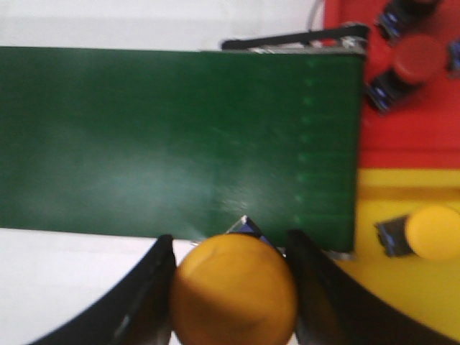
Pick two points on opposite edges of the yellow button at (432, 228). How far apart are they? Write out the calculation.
Actual span: about 3.4 cm
Edges: (432, 205), (432, 259)
Span in the image = 259 - 205 = 54 px
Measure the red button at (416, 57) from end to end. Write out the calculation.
Actual span: about 3.5 cm
Edges: (396, 73), (438, 42)
Span in the image = sqrt((438 - 396)^2 + (73 - 42)^2) = 52 px
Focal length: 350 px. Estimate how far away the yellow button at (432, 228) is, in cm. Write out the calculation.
Distance = focal length * actual span / span in the image = 350 * 3.4 / 54 = 22.0 cm
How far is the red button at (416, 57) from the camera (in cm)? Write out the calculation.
Distance = focal length * actual span / span in the image = 350 * 3.5 / 52 = 23.6 cm
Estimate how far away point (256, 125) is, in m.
0.259
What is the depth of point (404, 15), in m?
0.296
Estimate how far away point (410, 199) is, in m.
0.297
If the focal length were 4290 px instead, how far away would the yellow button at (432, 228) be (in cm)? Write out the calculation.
Distance = focal length * actual span / span in the image = 4290 * 3.4 / 54 = 270.1 cm
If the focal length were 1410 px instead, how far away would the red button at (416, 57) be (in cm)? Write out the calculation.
Distance = focal length * actual span / span in the image = 1410 * 3.5 / 52 = 94.9 cm
